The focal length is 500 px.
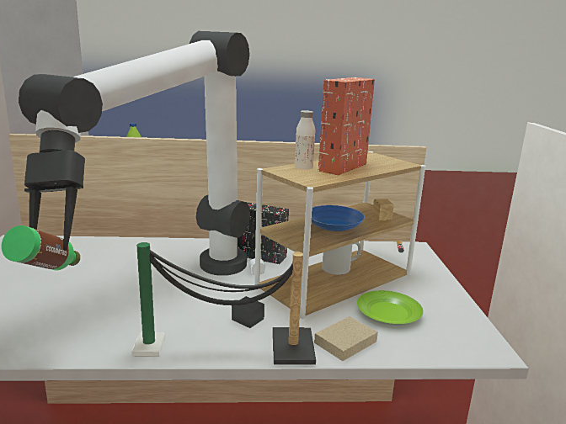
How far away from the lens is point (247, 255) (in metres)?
1.498

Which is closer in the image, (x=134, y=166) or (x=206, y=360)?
(x=206, y=360)

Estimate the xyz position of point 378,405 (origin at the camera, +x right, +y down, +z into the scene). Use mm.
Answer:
(399, 809, 2058)

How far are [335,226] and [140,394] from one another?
1.270 meters

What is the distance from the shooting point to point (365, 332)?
109.5 cm

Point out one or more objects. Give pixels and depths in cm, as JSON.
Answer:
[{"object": "plate", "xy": [390, 307], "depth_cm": 124.7}, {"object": "block", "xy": [382, 209], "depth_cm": 135.6}, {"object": "bottle", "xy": [38, 249], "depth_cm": 83.4}, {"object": "box", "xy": [345, 338], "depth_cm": 107.1}]

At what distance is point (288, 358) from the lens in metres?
1.016

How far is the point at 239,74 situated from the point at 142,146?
1.929 ft

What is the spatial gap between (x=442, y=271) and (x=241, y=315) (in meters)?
0.656

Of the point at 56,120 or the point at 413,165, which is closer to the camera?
the point at 56,120

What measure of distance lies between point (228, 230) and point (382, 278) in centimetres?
44.9

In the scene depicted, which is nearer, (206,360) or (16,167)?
(206,360)

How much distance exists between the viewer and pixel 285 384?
6.668 feet

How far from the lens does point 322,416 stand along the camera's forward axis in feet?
6.537

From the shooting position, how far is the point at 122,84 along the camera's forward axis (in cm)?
102.5

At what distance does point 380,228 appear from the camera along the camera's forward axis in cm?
131.0

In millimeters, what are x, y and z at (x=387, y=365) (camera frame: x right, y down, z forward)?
(217, 320, 1030)

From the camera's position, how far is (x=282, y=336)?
1.091 metres
